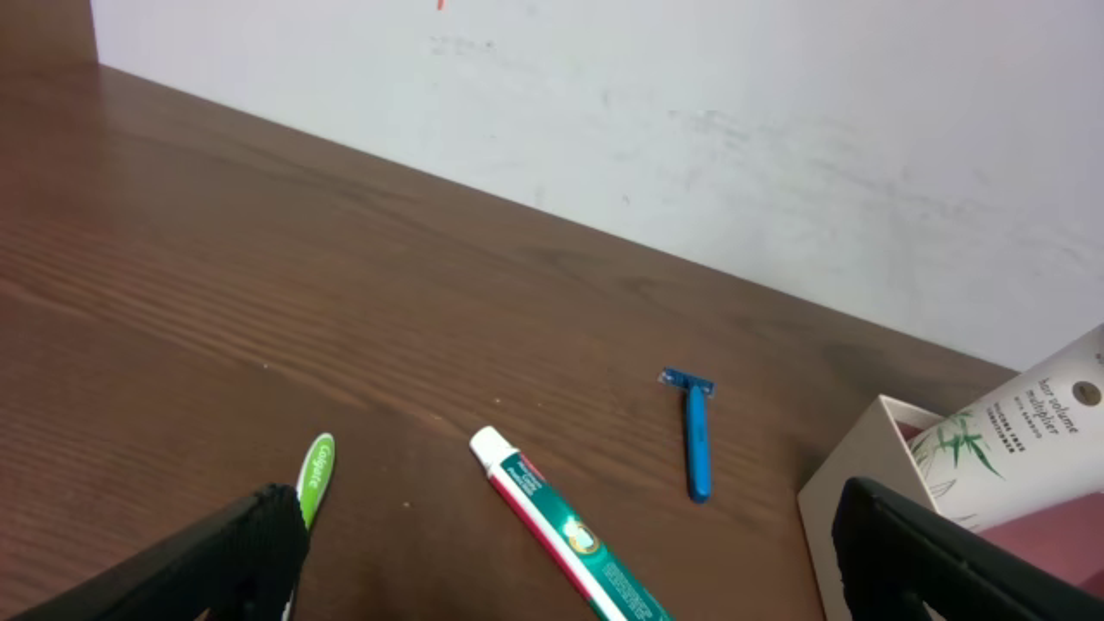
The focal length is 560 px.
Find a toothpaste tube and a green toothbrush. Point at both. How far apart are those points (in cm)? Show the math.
Toothpaste tube: pixel (604, 580), depth ~ 25.4 cm
Green toothbrush: pixel (316, 471), depth ~ 26.1 cm
Difference in the image plane ~ 14.2 cm
Depth difference = 26.1 - 25.4 = 0.7 cm
Total distance = sqrt(difference in the image plane**2 + depth difference**2) = sqrt(14.2**2 + 0.7**2) = 14.2 cm
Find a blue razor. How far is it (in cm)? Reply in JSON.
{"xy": [699, 387], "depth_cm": 40.3}
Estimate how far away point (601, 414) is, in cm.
36.8
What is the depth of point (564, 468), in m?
0.322
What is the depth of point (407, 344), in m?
0.371
